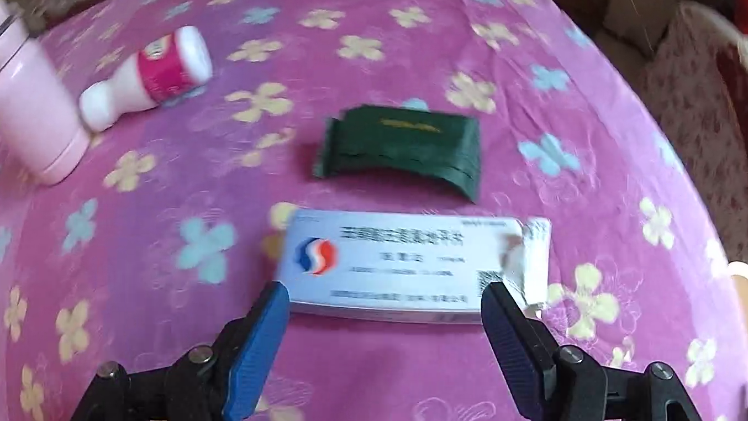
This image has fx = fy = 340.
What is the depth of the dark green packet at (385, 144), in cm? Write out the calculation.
Real span: about 8.8 cm
Edges: (324, 135), (481, 160)
Span in the image = sqrt((481 - 324)^2 + (160 - 135)^2) = 159 px
Distance = focal length * real span / span in the image = 340 * 8.8 / 159 = 18.8 cm
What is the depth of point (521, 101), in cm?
23.1
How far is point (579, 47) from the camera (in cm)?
28.8
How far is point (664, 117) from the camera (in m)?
0.636
